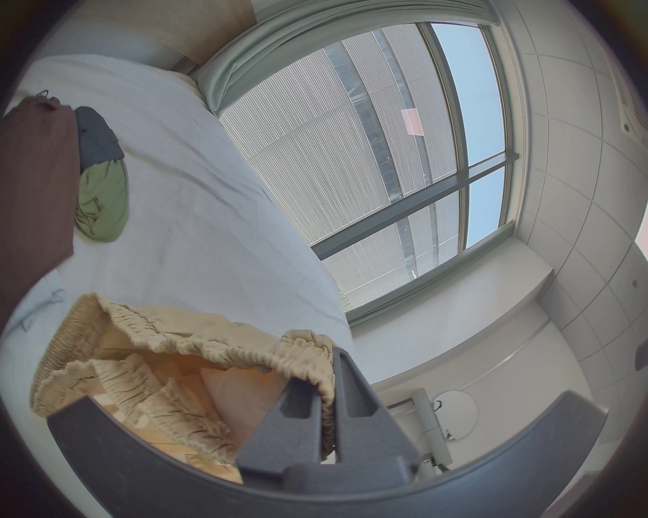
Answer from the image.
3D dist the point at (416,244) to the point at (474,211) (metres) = 0.873
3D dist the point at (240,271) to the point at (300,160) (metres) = 0.967
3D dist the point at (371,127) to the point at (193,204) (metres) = 1.230
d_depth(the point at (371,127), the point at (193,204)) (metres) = 0.656
